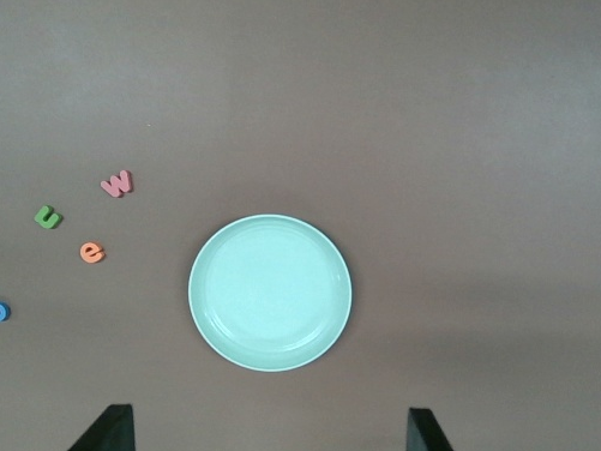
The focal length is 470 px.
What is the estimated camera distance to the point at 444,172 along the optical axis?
561mm

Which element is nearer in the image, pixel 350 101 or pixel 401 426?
pixel 350 101

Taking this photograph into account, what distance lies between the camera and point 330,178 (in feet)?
1.850

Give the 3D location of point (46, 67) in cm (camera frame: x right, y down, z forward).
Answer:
(-29.7, -18.4, 55.2)

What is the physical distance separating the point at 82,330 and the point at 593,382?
2.206 feet

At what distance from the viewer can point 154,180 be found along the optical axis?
0.568 metres

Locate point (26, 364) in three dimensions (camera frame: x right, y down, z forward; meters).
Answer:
(-0.361, 0.183, 0.604)

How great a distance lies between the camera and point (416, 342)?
590 millimetres

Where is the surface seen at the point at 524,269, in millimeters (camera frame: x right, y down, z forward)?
(281, 55, 574)

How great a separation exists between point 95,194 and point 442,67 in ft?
1.446

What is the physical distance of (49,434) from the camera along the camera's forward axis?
61.8 centimetres

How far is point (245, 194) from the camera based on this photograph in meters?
0.569

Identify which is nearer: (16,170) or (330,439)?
(16,170)

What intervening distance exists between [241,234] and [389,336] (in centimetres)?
22.9

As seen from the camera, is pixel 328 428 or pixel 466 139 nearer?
pixel 466 139

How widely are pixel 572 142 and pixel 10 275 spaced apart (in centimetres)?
71.5

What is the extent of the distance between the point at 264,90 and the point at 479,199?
0.948ft

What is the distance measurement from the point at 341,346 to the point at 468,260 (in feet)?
0.634

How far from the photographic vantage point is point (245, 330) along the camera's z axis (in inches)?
23.07

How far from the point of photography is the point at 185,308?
1.935 feet

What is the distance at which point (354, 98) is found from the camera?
1.808 feet
